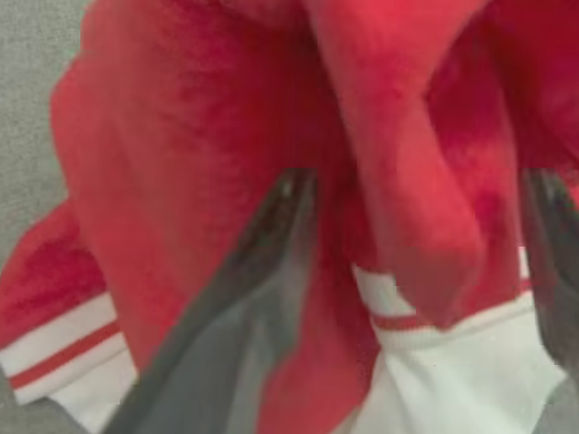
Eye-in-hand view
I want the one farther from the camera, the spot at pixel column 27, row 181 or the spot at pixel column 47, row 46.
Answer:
The farther one is the spot at pixel column 47, row 46.
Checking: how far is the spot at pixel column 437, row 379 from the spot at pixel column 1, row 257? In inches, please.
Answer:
That's roughly 5.5 inches.
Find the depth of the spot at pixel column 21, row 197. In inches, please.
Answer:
Maybe 8.4 inches.
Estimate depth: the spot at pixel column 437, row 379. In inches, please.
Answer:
Its depth is about 5.1 inches.
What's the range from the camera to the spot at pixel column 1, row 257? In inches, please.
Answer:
Looks like 7.9 inches.
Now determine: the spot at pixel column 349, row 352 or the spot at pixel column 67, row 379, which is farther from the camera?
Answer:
That would be the spot at pixel column 67, row 379.
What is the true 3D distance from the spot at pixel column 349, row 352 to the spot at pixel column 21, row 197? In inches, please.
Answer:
About 5.3 inches.
